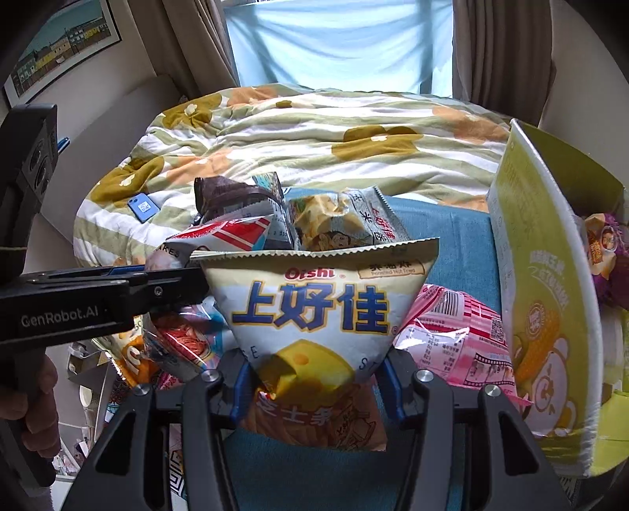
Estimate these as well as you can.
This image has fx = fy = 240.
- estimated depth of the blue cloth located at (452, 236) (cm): 22.4
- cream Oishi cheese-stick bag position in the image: (319, 311)
